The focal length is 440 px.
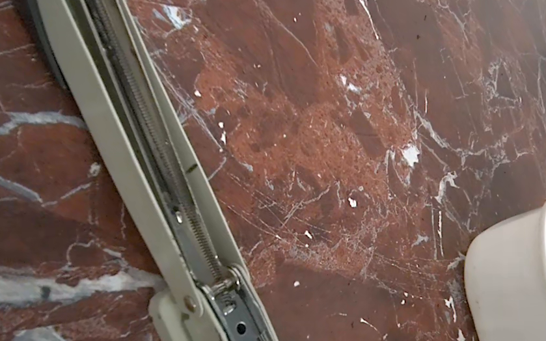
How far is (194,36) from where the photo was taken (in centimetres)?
21.4

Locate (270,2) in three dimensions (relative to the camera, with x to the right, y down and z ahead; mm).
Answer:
(0, -81, 254)

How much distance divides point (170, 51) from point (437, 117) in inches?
8.69

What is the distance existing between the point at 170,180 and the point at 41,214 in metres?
0.042

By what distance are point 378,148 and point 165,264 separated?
171 millimetres

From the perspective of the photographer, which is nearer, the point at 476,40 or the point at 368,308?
the point at 368,308

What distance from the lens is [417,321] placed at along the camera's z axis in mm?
255

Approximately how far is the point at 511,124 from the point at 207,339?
1.325 feet

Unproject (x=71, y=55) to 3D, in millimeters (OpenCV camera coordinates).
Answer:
(-64, -33, 156)

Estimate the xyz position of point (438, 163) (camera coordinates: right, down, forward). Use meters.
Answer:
(0.124, -0.004, 0.323)

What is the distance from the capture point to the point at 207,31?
0.723 ft

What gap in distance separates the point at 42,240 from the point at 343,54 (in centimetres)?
20.1

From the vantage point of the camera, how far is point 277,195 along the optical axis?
0.707ft

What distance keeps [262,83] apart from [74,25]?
0.324 feet

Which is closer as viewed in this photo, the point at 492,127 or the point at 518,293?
the point at 518,293

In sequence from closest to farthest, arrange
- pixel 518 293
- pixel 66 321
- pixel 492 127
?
pixel 66 321 < pixel 518 293 < pixel 492 127

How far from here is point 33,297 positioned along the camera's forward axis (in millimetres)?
140

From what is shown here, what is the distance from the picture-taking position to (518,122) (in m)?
0.452

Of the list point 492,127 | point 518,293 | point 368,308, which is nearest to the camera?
point 368,308

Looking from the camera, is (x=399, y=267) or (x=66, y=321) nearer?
(x=66, y=321)

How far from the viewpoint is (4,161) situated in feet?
0.490

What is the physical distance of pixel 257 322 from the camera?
15.5cm

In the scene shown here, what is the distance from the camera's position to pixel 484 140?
38.7 cm
